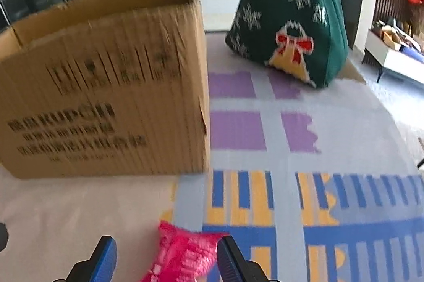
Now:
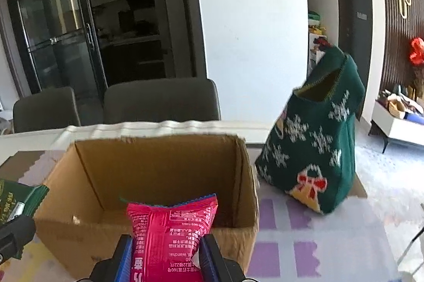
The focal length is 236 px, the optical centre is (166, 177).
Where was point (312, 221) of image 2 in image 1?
[302, 94]
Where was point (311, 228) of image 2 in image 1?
[301, 100]
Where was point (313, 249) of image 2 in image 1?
[307, 122]
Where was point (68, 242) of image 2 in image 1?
out of view
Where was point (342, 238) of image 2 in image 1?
[343, 116]
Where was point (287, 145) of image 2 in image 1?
[257, 0]
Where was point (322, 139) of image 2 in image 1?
out of view
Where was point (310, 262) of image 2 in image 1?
[306, 136]
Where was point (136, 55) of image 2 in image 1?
out of view
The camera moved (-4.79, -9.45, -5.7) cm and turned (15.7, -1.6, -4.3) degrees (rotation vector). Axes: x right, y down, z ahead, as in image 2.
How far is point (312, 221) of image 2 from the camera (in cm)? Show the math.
Match in image 1: (302, 94)
Lens distortion: too large to triangulate
Depth by eye ≈ 32.8 cm
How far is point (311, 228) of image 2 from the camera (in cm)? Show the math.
Match in image 1: (301, 100)
Lens distortion: too large to triangulate
Depth by eye ≈ 32.1 cm
